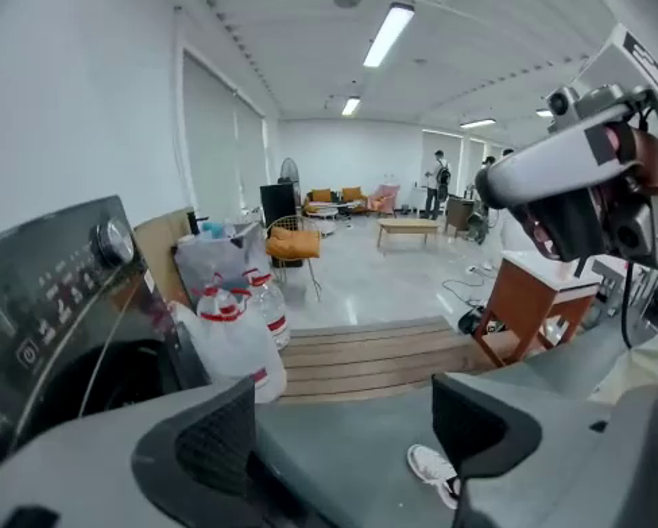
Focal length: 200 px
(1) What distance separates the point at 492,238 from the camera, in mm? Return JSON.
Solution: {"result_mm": 3586}
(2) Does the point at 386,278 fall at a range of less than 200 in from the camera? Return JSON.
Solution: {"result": true}
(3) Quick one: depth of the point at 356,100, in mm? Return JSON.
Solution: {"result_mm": 3281}
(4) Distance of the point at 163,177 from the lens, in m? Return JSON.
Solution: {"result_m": 1.153}
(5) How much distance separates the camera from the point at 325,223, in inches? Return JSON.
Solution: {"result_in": 166.3}
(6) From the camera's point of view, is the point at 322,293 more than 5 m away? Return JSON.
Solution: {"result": false}
